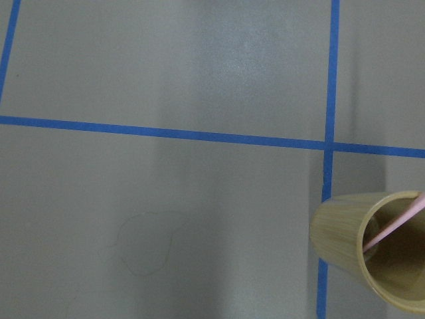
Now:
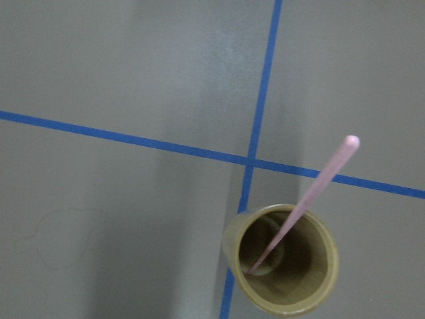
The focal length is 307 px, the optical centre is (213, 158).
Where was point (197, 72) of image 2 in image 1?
[259, 56]
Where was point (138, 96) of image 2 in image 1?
[201, 89]
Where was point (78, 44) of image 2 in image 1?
[131, 43]
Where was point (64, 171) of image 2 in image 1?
[136, 176]
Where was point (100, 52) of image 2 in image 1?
[156, 48]
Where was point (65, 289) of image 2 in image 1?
[154, 295]
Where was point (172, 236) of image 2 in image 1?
[256, 232]
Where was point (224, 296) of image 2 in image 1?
[319, 289]
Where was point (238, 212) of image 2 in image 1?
[323, 200]
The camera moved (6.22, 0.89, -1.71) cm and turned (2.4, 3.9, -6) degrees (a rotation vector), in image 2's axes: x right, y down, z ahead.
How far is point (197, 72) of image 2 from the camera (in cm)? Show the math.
In image 1: (259, 56)
Lens distortion: small
Corrected for the turn = (259, 56) rotated by (-2.4, -3.9, 6) degrees = (247, 75)
Shift in x = 247 - 197 = 50 px
Pixels from centre = 247 - 213 = 34 px
Depth = (focal length * move right - pixels from centre * move ahead) / shift = (307 * 6.22 - 34 * (-1.71)) / 50 = (1909.54 - (-58.14)) / 50 = 1967.68 / 50 = 39.4 cm
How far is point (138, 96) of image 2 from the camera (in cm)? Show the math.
In image 1: (201, 89)
Lens distortion: small
Corrected for the turn = (201, 89) rotated by (-2.4, -3.9, 6) degrees = (187, 100)
Shift in x = 187 - 138 = 49 px
Pixels from centre = 187 - 213 = -26 px
Depth = (focal length * move right - pixels from centre * move ahead) / shift = (307 * 6.22 - (-26) * (-1.71)) / 49 = (1909.54 - 44.46) / 49 = 1865.08 / 49 = 38.1 cm
